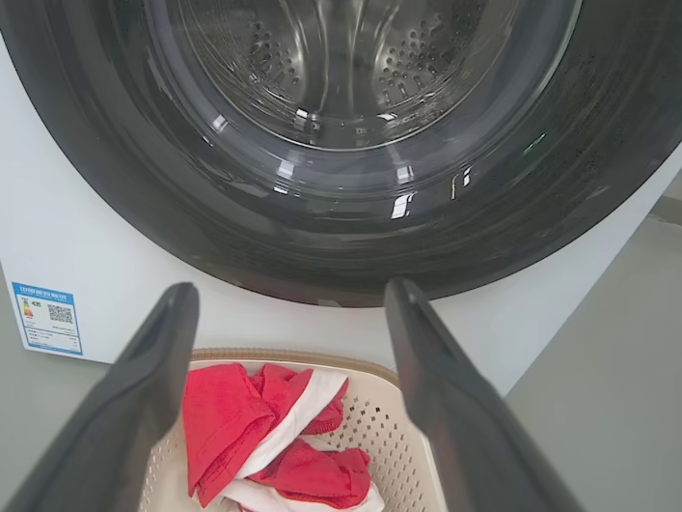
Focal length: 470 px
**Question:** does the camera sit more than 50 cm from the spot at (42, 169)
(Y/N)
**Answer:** N

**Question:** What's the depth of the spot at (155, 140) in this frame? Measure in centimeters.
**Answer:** 35.7 cm

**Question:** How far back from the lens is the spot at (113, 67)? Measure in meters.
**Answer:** 0.323 m

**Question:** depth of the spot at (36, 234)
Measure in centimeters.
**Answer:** 44.7 cm

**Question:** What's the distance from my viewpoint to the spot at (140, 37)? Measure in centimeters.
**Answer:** 32.7 cm

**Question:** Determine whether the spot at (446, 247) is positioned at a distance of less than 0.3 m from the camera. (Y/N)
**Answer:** N

